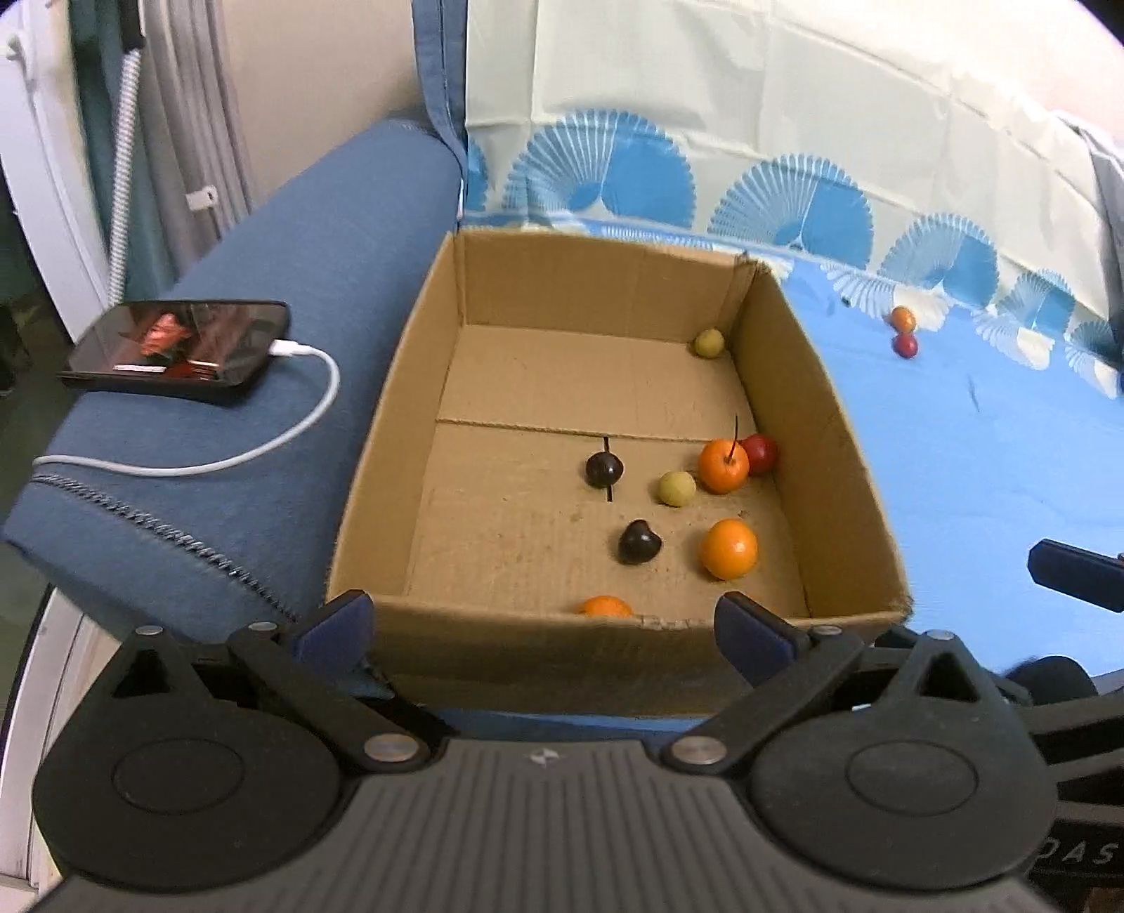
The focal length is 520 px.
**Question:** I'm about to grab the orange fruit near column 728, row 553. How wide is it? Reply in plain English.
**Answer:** Close to 3.7 cm.

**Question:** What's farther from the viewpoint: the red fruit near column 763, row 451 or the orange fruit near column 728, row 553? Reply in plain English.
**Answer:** The red fruit.

